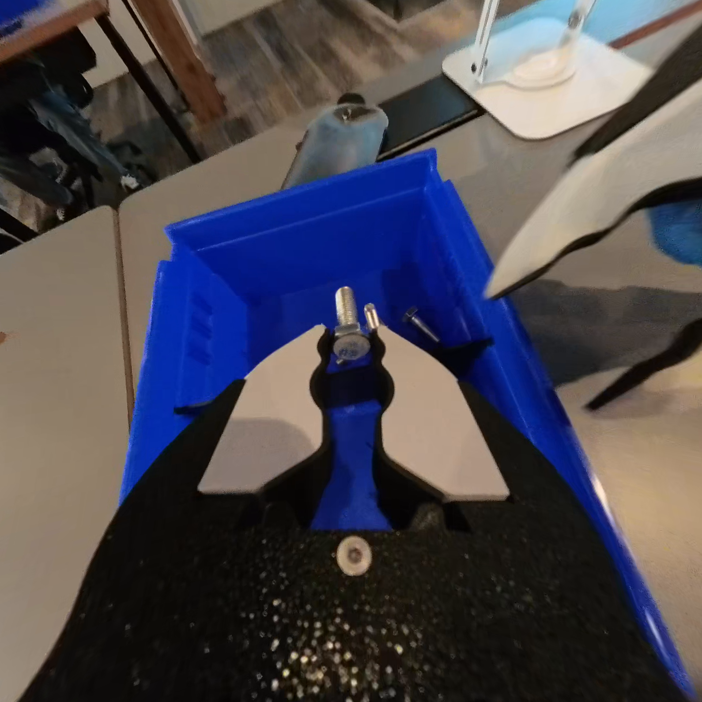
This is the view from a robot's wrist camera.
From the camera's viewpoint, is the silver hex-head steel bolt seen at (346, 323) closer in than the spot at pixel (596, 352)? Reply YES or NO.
YES
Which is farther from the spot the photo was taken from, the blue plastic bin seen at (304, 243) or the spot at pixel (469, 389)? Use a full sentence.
Between the blue plastic bin seen at (304, 243) and the spot at pixel (469, 389), the greater distance from the camera belongs to the blue plastic bin seen at (304, 243).
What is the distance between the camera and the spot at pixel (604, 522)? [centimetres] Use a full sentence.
The spot at pixel (604, 522) has a depth from the camera of 11.1 cm.
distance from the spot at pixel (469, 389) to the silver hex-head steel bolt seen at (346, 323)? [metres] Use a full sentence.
The spot at pixel (469, 389) and the silver hex-head steel bolt seen at (346, 323) are 0.057 m apart.
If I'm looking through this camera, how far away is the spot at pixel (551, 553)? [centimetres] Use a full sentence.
The estimated depth of the spot at pixel (551, 553) from the camera is 5.4 cm.
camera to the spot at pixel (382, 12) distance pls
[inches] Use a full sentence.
In this image, the depth of the spot at pixel (382, 12) is roughly 84.7 in.
